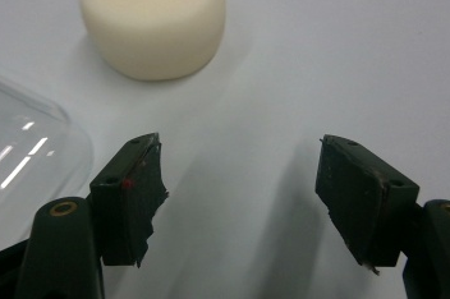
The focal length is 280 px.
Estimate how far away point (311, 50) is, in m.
0.15
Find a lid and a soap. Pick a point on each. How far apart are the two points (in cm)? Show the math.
Lid: at (0, 165), depth ≈ 12.3 cm
Soap: at (155, 31), depth ≈ 10.8 cm
Offset in the image plane ≈ 9.0 cm
Depth offset = 12.3 - 10.8 = 1.5 cm
Distance = √(offset in the image plane² + depth offset²) = √(9.0² + 1.5²) = 9.1 cm
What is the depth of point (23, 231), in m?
0.11
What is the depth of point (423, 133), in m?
0.12
